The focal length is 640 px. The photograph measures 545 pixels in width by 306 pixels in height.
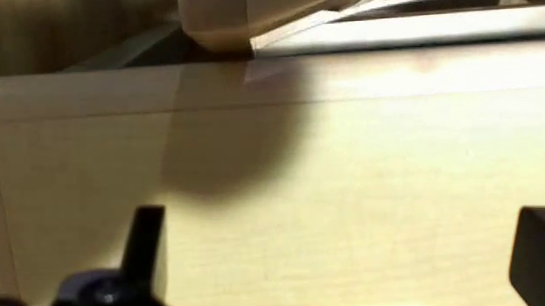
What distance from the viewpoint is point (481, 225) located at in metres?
0.432

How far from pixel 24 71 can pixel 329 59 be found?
0.900 metres

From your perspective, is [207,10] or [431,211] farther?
[431,211]

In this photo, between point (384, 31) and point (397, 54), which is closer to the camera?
point (397, 54)

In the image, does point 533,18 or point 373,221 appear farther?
point 533,18

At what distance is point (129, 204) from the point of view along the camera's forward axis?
1.367 feet

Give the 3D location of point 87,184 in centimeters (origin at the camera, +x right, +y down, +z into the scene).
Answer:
(-12.1, 2.1, 41.2)

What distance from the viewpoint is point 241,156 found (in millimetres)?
412

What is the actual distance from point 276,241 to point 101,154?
12.9 centimetres

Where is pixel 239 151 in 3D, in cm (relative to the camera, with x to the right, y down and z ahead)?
(-2.2, -0.1, 41.1)

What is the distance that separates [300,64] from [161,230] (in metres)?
0.280

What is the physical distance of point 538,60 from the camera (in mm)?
408

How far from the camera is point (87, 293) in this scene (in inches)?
4.39

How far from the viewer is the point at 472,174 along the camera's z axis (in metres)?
0.422

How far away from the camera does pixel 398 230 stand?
43.0 cm

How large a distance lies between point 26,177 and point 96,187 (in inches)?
1.83

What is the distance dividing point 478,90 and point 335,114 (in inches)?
3.48

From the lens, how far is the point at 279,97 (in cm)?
40.5

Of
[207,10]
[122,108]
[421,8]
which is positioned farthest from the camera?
[421,8]

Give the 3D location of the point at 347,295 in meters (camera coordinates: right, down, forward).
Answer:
(0.050, 0.097, 0.442)

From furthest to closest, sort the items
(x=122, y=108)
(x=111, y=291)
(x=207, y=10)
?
(x=122, y=108), (x=207, y=10), (x=111, y=291)

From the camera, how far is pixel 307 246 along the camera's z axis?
43.1 centimetres

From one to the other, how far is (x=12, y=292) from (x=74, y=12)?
81.0 centimetres
